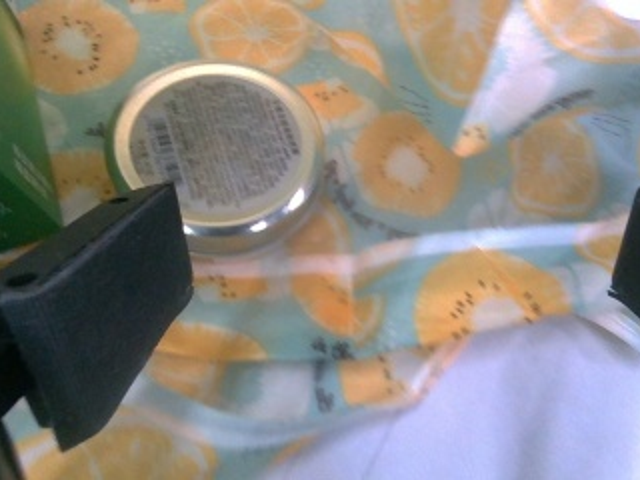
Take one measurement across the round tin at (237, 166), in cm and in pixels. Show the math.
Actual span ≈ 7.2 cm
Opposite edges: (144, 81), (299, 222)
Apparent span = √((299 − 144)² + (222 − 81)²) = 210 px
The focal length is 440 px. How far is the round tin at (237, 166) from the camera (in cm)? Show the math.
Distance from the camera = focal length × actual span ÷ apparent span = 440 × 7.2 ÷ 210 = 15.1 cm
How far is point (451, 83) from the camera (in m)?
0.192
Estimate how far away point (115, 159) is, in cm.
13.5
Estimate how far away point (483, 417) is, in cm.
14.6
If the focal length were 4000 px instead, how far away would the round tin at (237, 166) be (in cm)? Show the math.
Distance from the camera = focal length × actual span ÷ apparent span = 4000 × 7.2 ÷ 210 = 137.1 cm
